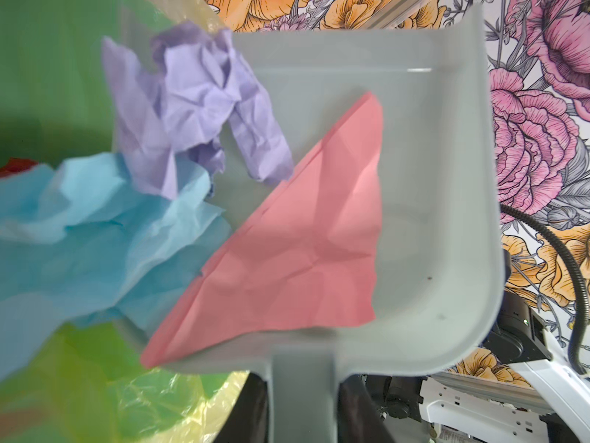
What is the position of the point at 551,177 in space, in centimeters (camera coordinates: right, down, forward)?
(58.9, -9.4, 54.6)

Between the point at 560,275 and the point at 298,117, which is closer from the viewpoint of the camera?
the point at 298,117

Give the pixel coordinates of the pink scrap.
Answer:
[303,246]

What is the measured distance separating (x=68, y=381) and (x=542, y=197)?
0.830 m

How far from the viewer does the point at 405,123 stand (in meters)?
0.086

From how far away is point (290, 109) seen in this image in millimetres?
91

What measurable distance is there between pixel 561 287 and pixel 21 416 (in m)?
0.930

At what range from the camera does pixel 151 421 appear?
0.373 feet

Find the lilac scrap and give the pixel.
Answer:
(195, 103)

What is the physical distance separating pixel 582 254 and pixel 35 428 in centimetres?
89.4

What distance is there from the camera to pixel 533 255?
2.030ft

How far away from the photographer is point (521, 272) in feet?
2.117

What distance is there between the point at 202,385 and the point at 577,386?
1.597ft

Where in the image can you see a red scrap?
(6,169)

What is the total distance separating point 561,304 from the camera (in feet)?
2.025

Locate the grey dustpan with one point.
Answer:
(417,172)

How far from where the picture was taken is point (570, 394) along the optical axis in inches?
12.91

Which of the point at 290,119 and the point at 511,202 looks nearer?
the point at 290,119

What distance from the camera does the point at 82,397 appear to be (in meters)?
0.111

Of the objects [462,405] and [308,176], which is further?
[462,405]

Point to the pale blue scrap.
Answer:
(92,237)

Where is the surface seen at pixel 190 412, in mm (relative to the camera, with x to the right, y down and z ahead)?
(-50, 86, 125)
